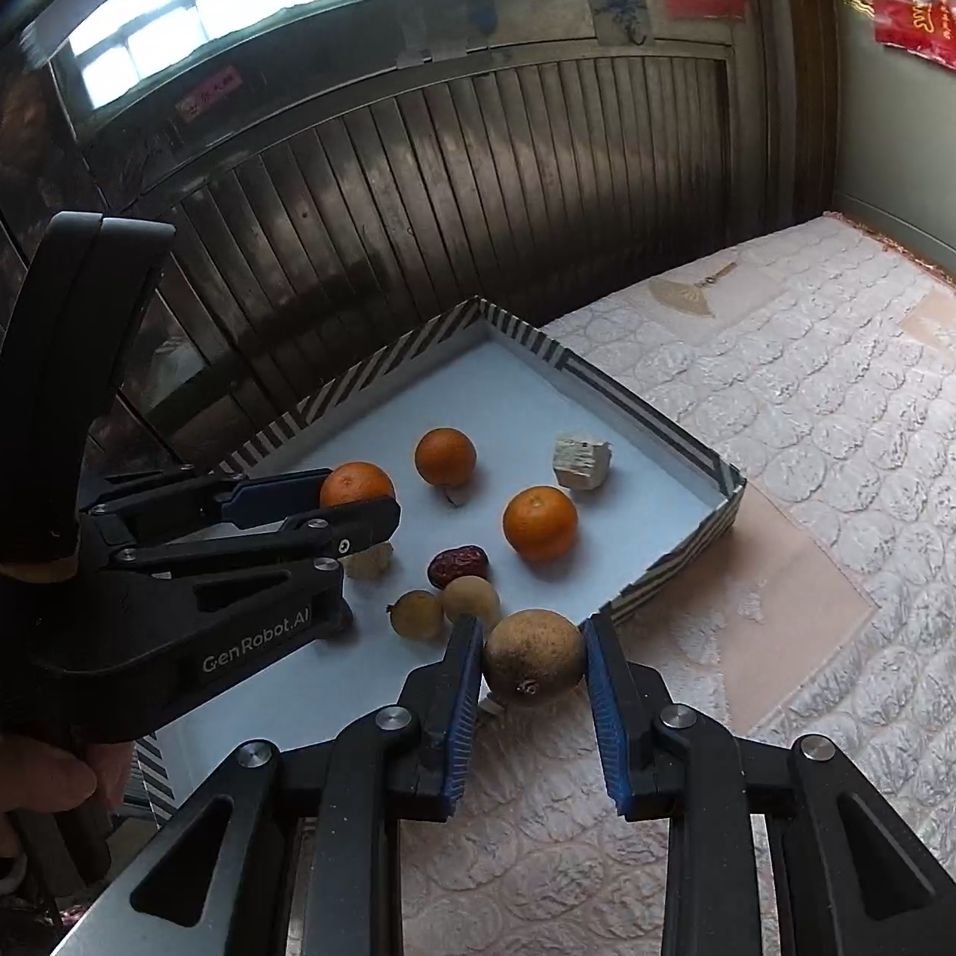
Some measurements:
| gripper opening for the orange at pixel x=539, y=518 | 3 centimetres. |
